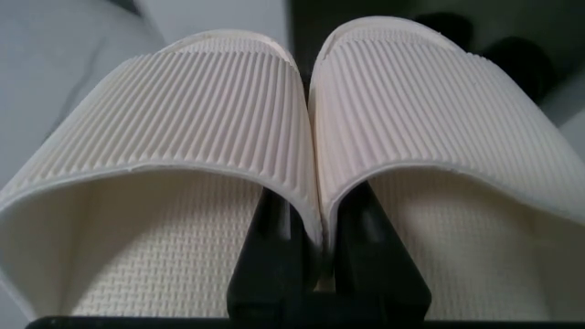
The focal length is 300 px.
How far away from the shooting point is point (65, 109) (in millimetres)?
1050
